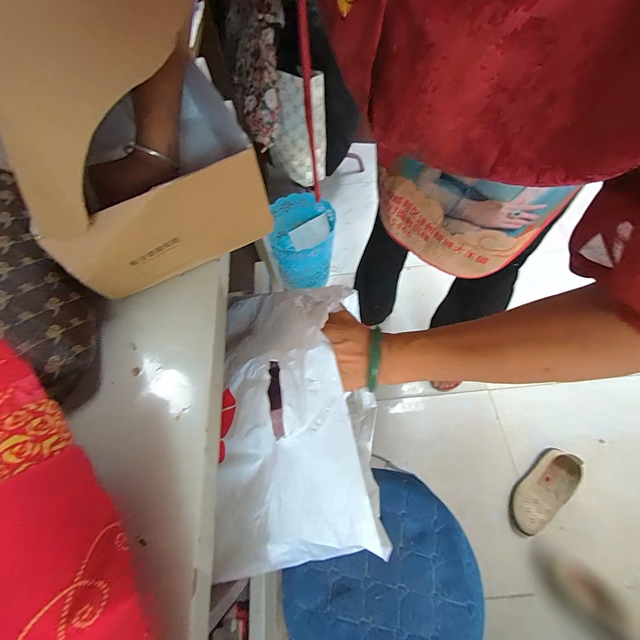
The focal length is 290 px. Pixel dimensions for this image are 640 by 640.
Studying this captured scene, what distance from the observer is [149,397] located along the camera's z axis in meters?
0.263

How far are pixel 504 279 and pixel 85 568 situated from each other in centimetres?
76.0

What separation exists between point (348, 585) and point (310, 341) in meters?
0.402

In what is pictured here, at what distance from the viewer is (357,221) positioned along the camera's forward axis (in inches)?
53.67

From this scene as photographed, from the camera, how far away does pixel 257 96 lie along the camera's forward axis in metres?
0.846

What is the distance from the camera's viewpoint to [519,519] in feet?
2.560

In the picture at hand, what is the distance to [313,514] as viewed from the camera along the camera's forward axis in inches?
9.58

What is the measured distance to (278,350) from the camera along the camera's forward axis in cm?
30.8

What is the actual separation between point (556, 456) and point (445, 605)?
0.642m

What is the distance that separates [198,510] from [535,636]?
1.047 meters

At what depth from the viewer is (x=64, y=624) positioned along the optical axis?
0.142 metres

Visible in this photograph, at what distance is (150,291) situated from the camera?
30.6 centimetres

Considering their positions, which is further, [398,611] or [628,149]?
[398,611]

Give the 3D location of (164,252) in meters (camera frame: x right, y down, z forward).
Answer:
(-0.148, -0.064, 0.278)

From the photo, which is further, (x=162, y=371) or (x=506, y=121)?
(x=162, y=371)

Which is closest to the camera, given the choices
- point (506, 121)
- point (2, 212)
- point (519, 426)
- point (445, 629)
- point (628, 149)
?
point (628, 149)

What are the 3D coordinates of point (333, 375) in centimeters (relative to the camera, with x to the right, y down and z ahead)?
(1.2, 5.0, 26.6)

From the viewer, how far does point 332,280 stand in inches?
47.23

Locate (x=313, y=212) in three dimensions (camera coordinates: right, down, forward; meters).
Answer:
(-0.023, -0.376, 1.025)

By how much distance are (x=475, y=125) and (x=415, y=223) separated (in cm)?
45.1

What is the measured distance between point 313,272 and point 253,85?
1.854 feet

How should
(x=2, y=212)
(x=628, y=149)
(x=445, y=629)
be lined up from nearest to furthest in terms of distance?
(x=628, y=149) → (x=2, y=212) → (x=445, y=629)

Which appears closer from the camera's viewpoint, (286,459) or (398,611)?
(286,459)
